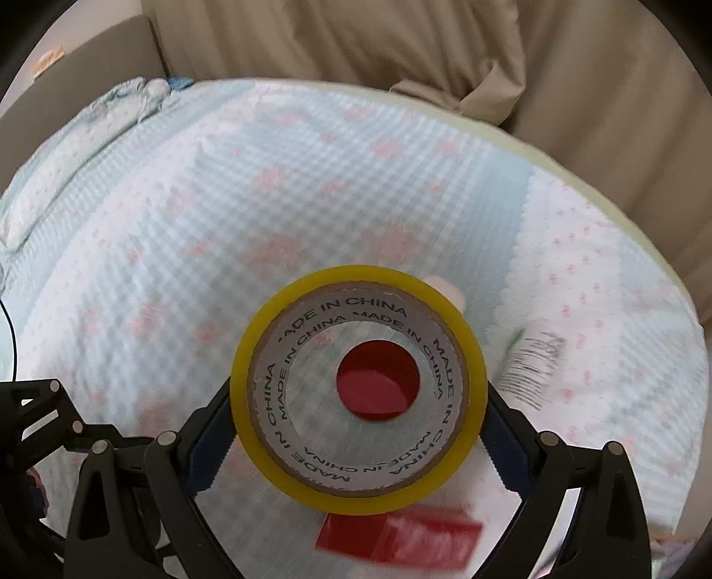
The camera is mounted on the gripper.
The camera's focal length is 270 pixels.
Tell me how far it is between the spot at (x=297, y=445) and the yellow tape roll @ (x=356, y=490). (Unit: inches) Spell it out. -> One inch
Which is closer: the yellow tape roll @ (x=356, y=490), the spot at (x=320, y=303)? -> The yellow tape roll @ (x=356, y=490)
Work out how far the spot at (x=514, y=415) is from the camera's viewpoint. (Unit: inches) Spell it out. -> Three inches
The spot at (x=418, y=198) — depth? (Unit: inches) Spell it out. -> Eleven inches
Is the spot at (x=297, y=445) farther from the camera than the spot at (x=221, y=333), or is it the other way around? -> The spot at (x=221, y=333)
